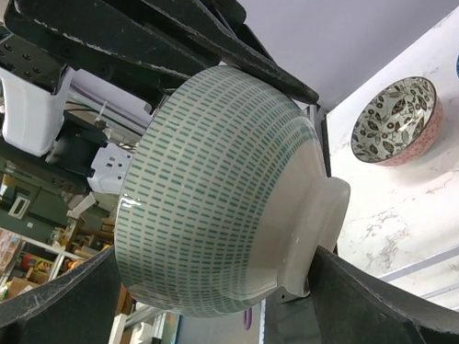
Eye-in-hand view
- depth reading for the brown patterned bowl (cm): 47.4
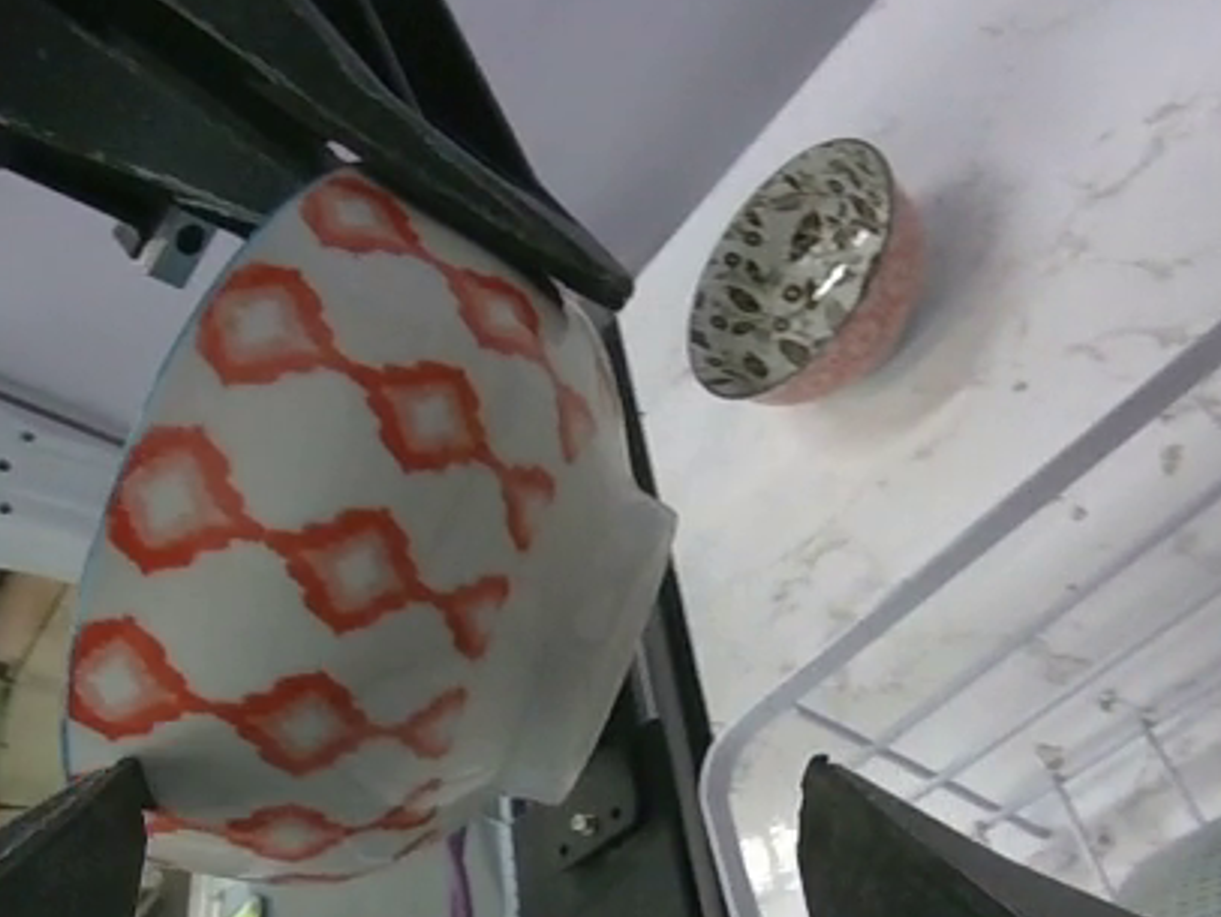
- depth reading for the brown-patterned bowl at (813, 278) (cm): 53.6
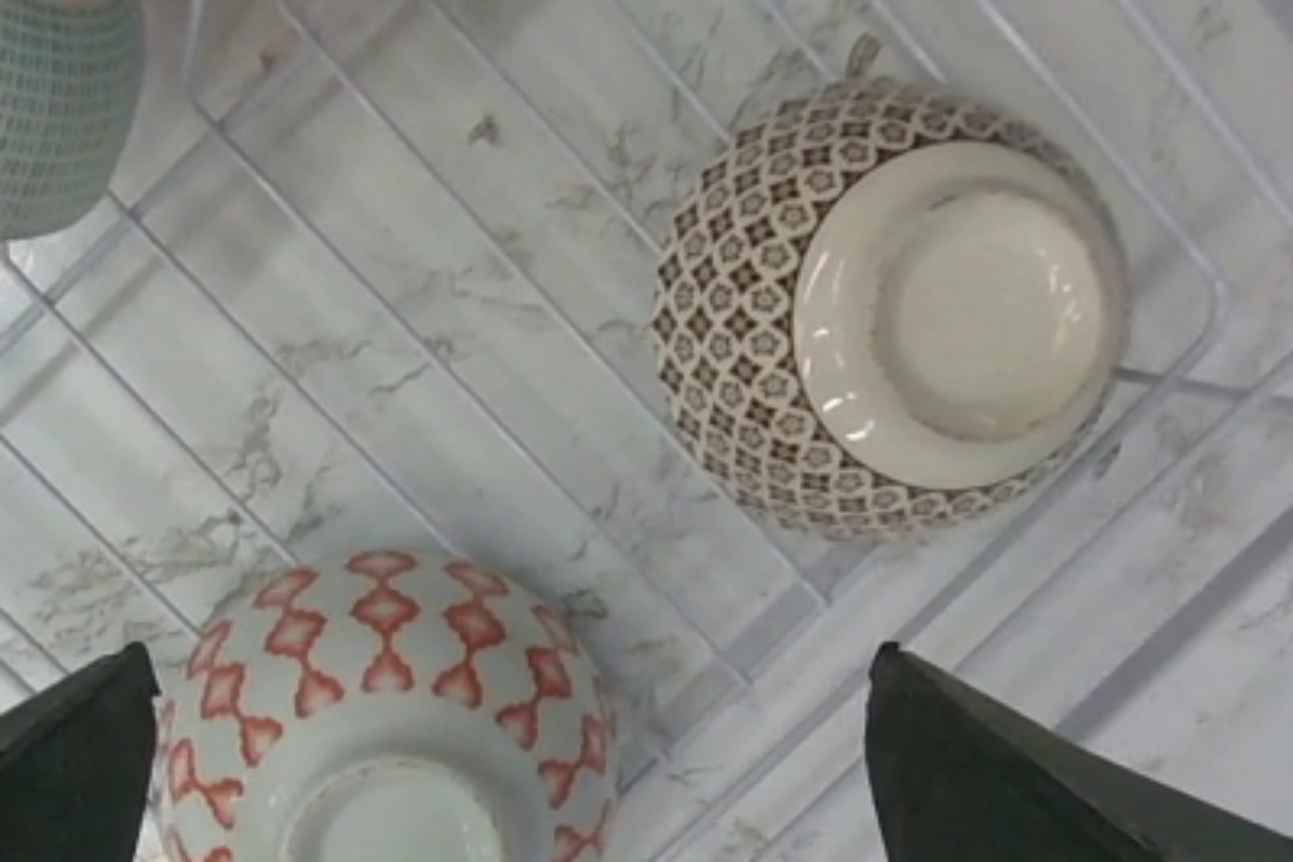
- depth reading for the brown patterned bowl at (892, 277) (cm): 25.9
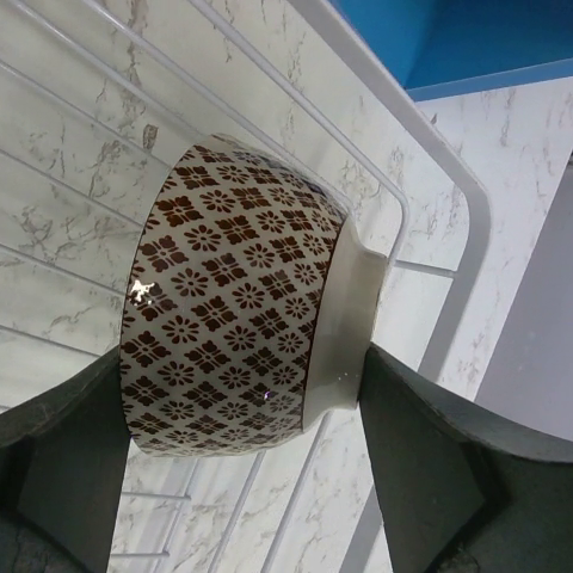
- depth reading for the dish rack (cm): 13.6
